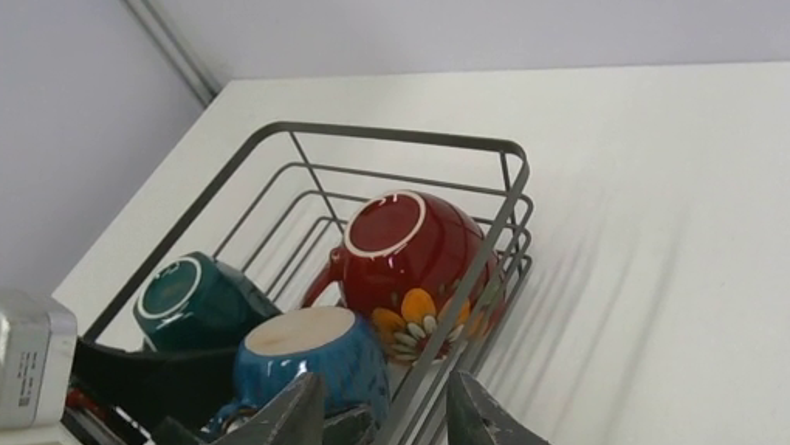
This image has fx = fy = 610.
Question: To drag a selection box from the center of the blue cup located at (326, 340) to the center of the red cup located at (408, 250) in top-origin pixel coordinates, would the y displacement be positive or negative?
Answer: Negative.

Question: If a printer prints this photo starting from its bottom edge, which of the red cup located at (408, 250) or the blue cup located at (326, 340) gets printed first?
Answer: The blue cup.

